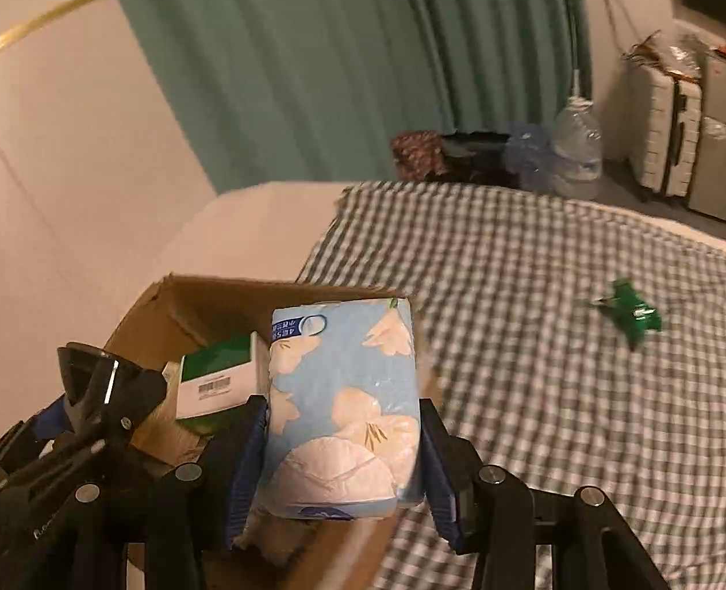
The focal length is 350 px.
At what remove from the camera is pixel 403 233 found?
470 mm

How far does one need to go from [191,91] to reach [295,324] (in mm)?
799

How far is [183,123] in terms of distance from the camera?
25.69 inches

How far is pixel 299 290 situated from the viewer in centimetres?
25.8

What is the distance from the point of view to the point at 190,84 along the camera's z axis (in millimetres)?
638

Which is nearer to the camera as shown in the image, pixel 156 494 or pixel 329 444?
pixel 156 494

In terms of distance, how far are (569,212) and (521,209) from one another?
6.8 centimetres

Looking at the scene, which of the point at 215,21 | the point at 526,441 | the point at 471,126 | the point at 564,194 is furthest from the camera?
the point at 471,126

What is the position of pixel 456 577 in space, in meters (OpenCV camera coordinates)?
(0.079, 0.219, 0.206)

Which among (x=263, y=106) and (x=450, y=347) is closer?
(x=450, y=347)

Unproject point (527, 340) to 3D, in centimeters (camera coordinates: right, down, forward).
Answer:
(16.5, 4.3, 32.6)

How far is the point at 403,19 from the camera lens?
1.386 meters

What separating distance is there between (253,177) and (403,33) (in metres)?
1.263

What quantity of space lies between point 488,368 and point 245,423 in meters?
0.276

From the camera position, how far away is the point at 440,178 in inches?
60.70

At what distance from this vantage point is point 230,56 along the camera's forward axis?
26.77 inches

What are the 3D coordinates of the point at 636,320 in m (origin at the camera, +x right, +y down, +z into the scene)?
(0.281, 0.021, 0.283)

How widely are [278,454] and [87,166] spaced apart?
0.608 m

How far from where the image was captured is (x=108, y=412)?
4.63 inches

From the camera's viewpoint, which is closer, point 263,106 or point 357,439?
point 357,439

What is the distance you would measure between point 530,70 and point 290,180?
1.499 m

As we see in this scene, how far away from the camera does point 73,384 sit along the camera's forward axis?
13.9 centimetres

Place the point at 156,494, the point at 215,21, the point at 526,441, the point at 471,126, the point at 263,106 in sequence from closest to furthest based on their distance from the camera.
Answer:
the point at 156,494
the point at 526,441
the point at 215,21
the point at 263,106
the point at 471,126
